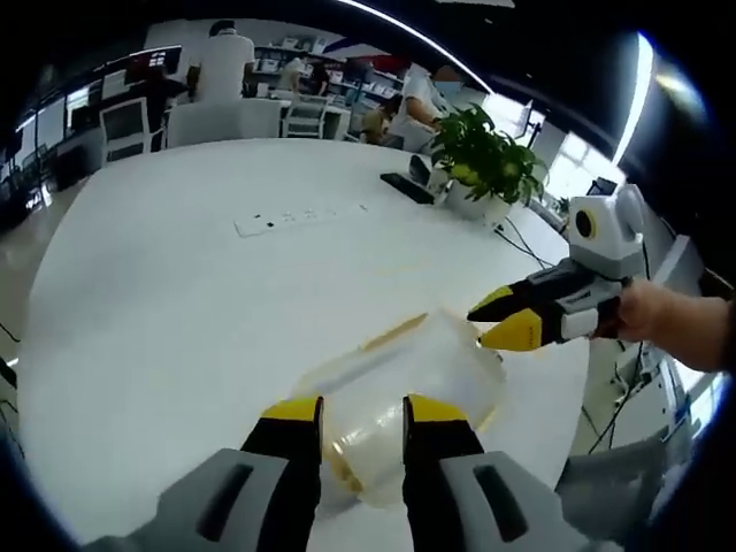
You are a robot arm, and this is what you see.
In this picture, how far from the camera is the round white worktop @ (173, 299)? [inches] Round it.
9 in

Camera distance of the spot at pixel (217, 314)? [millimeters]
230 mm

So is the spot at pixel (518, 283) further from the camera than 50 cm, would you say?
no

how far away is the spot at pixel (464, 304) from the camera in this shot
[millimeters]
369 mm

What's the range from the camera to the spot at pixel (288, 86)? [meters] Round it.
3.10 m

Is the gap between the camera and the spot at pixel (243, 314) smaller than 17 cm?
no

